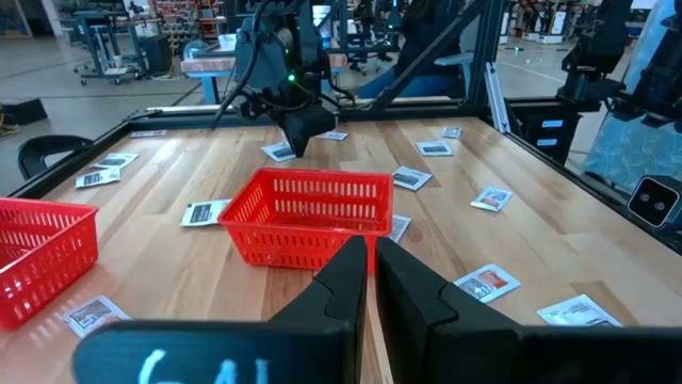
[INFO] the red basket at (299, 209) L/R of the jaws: left
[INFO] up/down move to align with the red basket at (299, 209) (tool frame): 10.3 cm down
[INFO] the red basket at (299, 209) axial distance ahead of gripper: 28.7 cm
